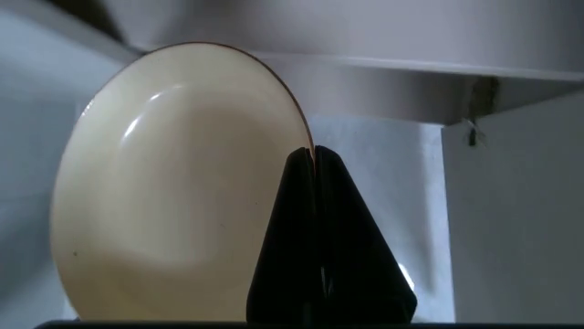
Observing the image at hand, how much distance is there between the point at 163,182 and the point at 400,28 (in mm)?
204

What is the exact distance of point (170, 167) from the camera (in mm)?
172

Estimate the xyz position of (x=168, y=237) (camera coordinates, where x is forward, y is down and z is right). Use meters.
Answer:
(0.167, 0.042, -0.068)

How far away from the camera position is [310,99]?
529 millimetres

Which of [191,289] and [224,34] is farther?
[224,34]

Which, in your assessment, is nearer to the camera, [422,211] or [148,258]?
[148,258]

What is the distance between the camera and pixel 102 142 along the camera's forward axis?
167 millimetres

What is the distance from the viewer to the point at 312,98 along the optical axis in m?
0.528

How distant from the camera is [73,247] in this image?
0.505 feet

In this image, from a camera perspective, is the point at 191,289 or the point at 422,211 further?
the point at 422,211

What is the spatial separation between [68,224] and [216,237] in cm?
7.6

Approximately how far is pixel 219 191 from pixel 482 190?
1.042ft

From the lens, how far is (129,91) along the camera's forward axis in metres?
0.165

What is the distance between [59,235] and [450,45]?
27.9cm

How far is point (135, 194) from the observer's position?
0.170m

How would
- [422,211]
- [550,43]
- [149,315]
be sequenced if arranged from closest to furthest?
[149,315], [550,43], [422,211]

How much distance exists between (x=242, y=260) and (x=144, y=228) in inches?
2.32

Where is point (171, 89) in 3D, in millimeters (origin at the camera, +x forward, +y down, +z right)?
(169, -42, -68)

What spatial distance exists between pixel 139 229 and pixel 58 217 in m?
0.039

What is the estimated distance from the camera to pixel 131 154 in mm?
172

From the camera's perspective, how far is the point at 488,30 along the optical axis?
221 mm

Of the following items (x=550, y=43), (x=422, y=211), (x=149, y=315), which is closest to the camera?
(x=149, y=315)

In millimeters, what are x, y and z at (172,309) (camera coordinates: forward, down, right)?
(152, 75, -60)
